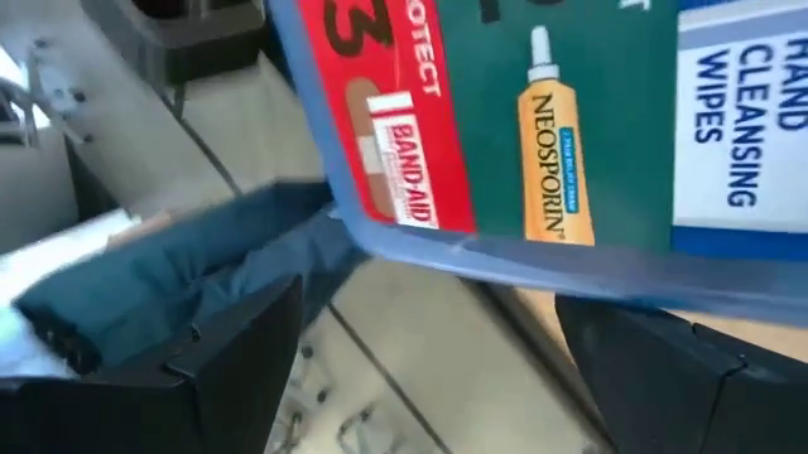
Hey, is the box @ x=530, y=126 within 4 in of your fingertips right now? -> Yes.
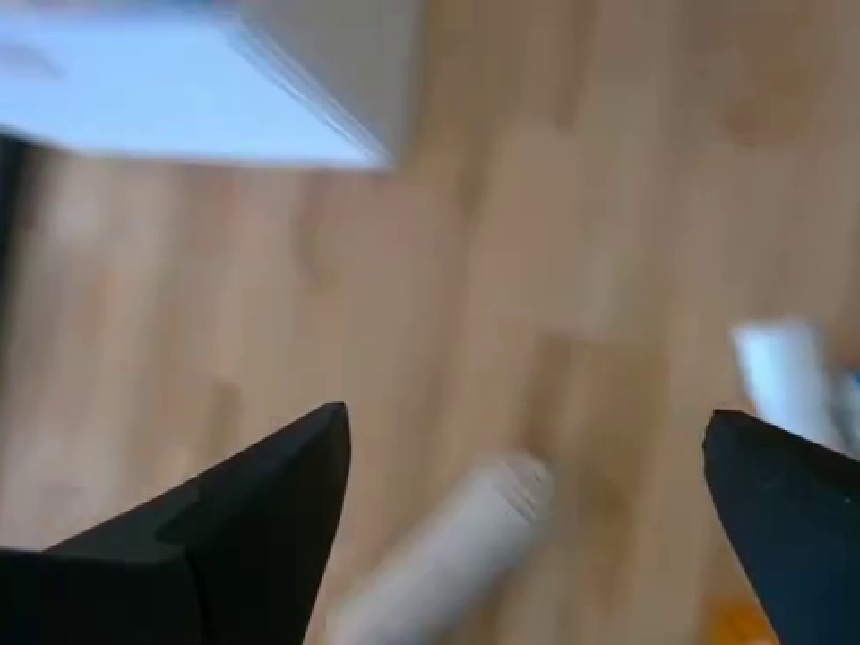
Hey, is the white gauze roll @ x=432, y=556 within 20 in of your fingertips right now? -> Yes.
